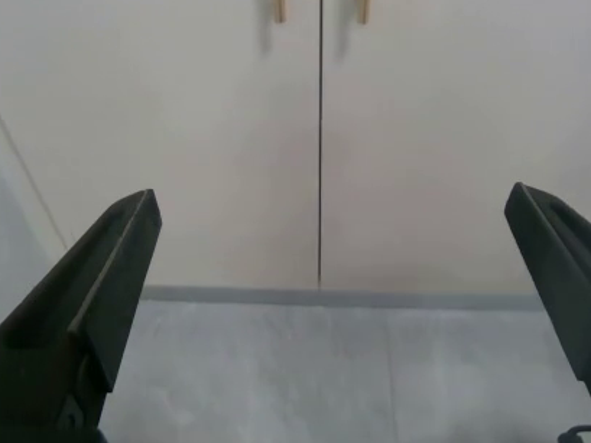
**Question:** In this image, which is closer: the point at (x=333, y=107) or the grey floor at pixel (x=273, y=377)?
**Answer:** The point at (x=333, y=107) is closer to the camera.

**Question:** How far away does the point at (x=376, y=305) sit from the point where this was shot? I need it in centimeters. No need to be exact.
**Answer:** It's roughly 91 cm from the lens.

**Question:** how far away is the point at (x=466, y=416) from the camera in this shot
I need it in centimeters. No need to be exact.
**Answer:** Roughly 74 cm from the viewpoint.

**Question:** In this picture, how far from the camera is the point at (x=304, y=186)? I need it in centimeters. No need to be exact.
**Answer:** The depth is 64 cm.

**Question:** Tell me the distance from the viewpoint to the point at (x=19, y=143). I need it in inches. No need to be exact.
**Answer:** Depth: 24 in.

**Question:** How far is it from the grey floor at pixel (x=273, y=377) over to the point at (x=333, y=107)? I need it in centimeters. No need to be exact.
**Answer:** Looks like 49 cm.

